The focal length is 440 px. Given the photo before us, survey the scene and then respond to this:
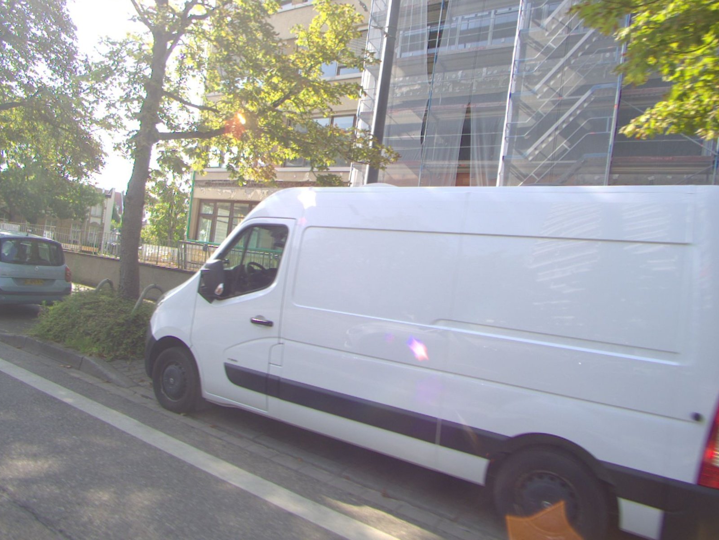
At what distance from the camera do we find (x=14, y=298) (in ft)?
26.3

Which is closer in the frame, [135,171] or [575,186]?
[575,186]

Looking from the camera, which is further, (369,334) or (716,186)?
(369,334)

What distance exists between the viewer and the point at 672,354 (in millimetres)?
2703

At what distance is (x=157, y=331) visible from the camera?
472 centimetres

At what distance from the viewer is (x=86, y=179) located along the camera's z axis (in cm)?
1402

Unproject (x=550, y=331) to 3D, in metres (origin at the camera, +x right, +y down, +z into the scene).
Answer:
(1.28, 0.40, 3.01)

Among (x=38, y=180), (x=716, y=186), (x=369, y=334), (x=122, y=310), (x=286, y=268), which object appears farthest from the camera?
(x=38, y=180)

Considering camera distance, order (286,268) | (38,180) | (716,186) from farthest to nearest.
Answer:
1. (38,180)
2. (286,268)
3. (716,186)

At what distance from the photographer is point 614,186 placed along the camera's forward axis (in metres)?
3.01

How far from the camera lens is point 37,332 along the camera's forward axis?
637 centimetres

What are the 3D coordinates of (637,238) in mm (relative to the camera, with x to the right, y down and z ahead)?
(1758, -186, 2882)

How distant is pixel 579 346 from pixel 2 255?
31.2 ft

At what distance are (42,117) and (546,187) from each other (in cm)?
1321

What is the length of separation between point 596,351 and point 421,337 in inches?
45.5

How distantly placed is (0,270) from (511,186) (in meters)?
8.96

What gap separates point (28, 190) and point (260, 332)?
47.5m

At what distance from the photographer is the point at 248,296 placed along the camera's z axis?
13.8 feet

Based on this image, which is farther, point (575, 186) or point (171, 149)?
point (171, 149)

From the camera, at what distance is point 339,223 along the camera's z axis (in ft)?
12.7

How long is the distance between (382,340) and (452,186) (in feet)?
4.18

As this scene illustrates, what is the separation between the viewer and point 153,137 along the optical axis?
7.00 meters

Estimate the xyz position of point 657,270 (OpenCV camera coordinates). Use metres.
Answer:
(1.84, 0.01, 2.82)
